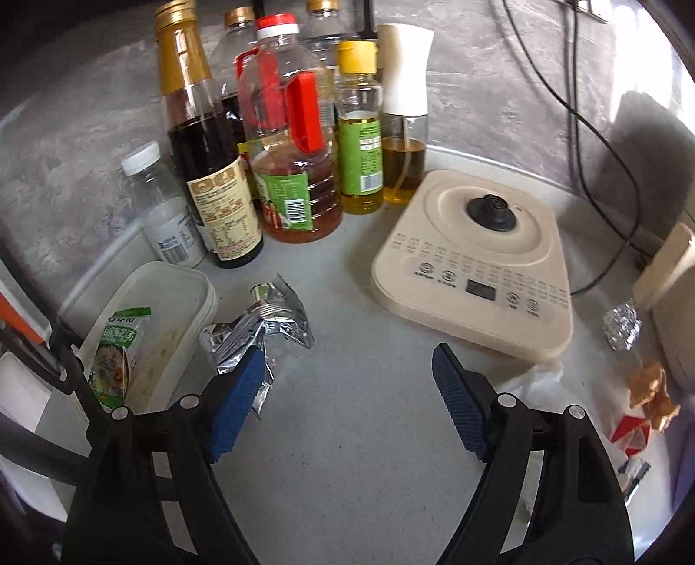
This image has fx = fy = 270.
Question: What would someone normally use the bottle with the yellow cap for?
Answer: Holding and pouring cooking oil

Question: Measure the white tub seen at (147, 330) to the silver foil wrapper seen at (264, 321), straight line. Use m. Return JSON.
Answer: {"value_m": 0.12}

Question: Estimate the camera's range to the surface at (478, 218). Use m. Return JSON.
Answer: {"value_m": 0.23}

Question: Quick one: the surface at (337, 500) nearer the lens than the white tub seen at (147, 330)? Return JSON.
Answer: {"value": true}

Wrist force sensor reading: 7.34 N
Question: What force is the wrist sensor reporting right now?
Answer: 7.34 N

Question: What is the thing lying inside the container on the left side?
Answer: It is a small green packet with a picture of food on it.

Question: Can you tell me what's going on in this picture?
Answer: A two-fingered gripper is over a grey counter that holds bottles of sauce and oil, a beige kitchen appliance, a plastic container and some crumpled wrappers.

